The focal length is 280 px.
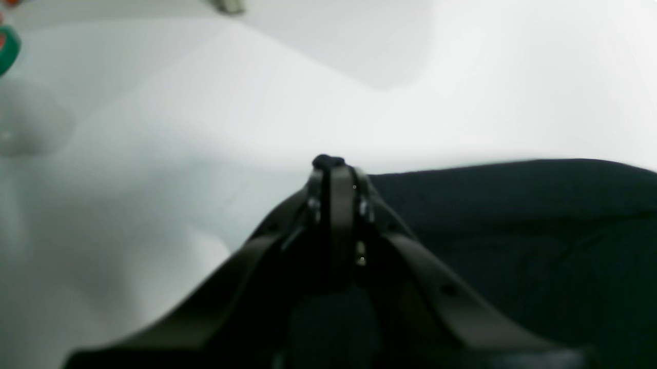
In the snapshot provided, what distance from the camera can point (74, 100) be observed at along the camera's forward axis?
234 mm

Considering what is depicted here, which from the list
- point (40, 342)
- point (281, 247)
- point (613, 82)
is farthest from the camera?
point (613, 82)

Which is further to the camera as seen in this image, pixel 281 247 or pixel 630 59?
pixel 630 59

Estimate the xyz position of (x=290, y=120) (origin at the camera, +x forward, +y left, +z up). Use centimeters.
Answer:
(23.8, 3.7, 5.7)

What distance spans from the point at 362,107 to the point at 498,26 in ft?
0.559

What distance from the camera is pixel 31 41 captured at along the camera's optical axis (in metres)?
0.254

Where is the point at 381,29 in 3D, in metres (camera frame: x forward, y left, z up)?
(0.272, -0.046, 0.155)

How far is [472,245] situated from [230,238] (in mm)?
173

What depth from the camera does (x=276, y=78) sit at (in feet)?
0.823

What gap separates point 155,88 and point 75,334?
0.641ft

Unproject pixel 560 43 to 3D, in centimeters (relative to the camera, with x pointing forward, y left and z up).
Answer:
(27.3, -22.5, 14.3)

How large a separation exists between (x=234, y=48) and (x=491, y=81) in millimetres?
240

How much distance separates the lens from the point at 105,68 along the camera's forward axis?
24.6cm

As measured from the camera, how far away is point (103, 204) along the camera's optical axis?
0.208 metres

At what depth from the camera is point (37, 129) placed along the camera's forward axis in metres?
0.223

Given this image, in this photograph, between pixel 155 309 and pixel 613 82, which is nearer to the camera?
pixel 155 309

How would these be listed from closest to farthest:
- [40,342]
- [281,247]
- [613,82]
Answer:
[281,247], [40,342], [613,82]

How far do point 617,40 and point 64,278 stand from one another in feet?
1.746

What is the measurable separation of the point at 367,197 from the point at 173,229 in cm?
17.1

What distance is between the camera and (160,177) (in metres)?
0.217

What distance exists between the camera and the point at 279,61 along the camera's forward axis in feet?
0.843

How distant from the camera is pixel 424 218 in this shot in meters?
0.189

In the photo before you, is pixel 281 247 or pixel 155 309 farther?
pixel 155 309
